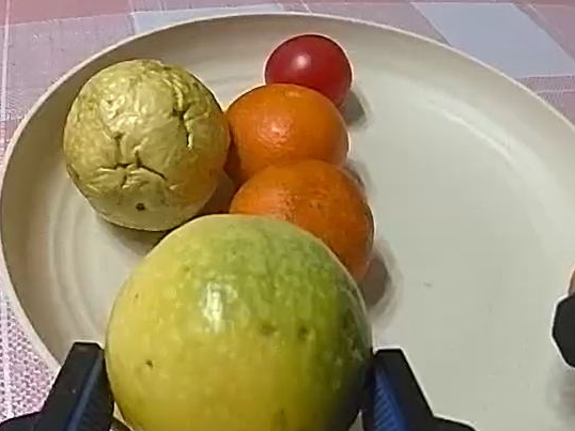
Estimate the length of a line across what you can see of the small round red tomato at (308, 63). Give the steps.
Real span ≈ 3.0 cm
Edges: (272, 52), (351, 77)
Apparent span = √((351 − 272)² + (77 − 52)²) = 83 px
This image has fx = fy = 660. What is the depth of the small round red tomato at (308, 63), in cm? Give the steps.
Depth = focal length × real span ÷ apparent span = 660 × 3.0 ÷ 83 = 23.9 cm
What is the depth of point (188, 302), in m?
0.103
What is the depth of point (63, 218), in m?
0.192
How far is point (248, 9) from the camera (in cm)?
31.6
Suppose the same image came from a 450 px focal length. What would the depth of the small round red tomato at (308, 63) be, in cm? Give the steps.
Depth = focal length × real span ÷ apparent span = 450 × 3.0 ÷ 83 = 16.3 cm
